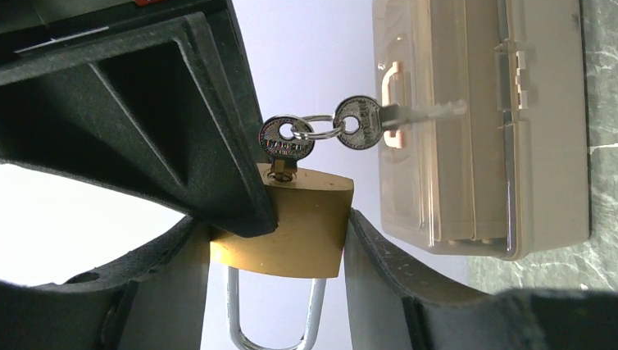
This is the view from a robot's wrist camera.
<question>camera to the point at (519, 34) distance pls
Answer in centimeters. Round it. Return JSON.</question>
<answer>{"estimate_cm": 42}</answer>
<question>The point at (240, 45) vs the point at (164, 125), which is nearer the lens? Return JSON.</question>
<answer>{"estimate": "point at (164, 125)"}</answer>
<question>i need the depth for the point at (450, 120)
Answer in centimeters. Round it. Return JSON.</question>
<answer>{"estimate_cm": 43}</answer>
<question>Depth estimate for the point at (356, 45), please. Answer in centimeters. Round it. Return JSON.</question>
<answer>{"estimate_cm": 72}</answer>
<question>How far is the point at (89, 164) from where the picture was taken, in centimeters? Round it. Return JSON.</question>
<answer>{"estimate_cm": 10}</answer>
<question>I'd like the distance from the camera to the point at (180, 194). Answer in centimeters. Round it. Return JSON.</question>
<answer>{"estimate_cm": 11}</answer>
